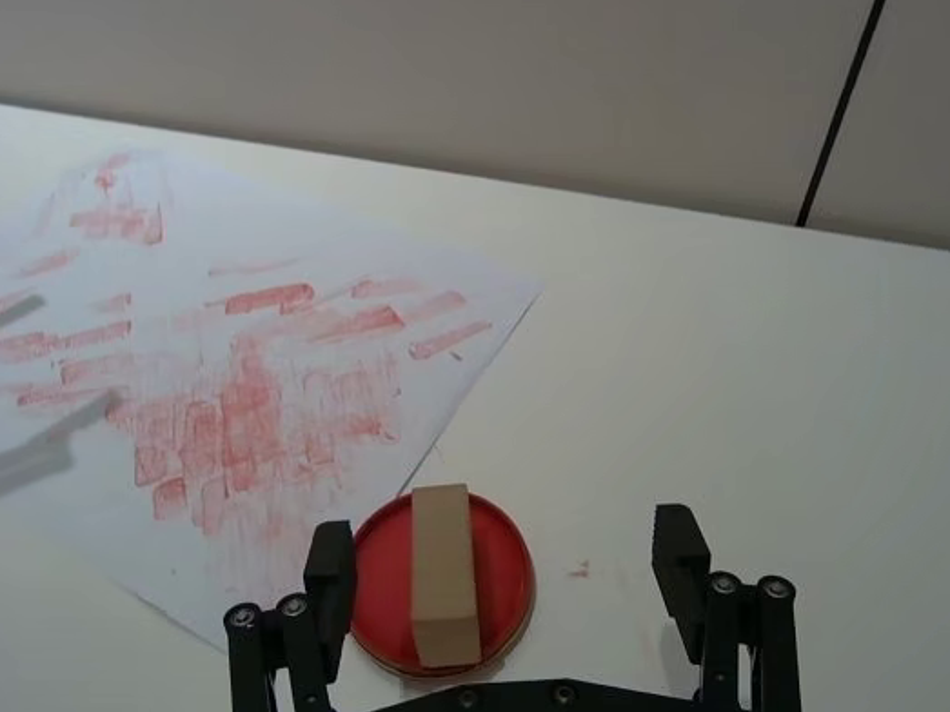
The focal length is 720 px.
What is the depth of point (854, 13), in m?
0.29
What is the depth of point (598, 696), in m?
0.11
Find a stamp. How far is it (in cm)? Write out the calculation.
Position in the image: (440, 573)
Edges: (434, 485), (448, 665)
Size in the image = √((448 − 434)² + (665 − 485)²) = 181 px
Actual size ≈ 5.3 cm
Depth = focal length × actual size / size in the image = 720 × 5.3 / 181 = 21.1 cm
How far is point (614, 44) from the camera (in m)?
0.33
